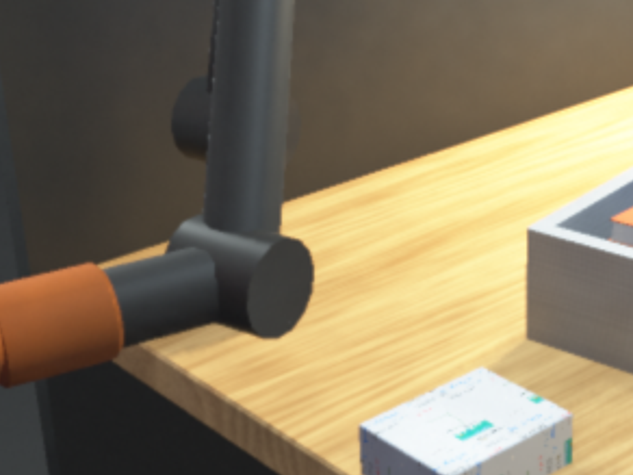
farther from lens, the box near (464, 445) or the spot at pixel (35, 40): The spot at pixel (35, 40)
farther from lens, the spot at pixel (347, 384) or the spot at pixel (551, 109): The spot at pixel (551, 109)
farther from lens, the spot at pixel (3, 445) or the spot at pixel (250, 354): The spot at pixel (3, 445)
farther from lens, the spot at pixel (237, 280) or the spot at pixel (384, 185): The spot at pixel (384, 185)
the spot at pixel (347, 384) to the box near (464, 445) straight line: 13.9 cm
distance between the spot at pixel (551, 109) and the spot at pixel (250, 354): 48.6 cm
